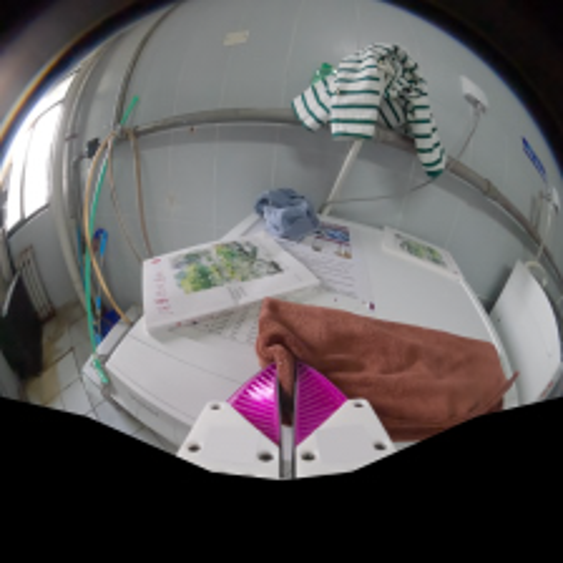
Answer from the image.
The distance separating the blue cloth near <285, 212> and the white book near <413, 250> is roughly 33.9 centimetres.
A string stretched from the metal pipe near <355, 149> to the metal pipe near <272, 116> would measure 22.5 centimetres.
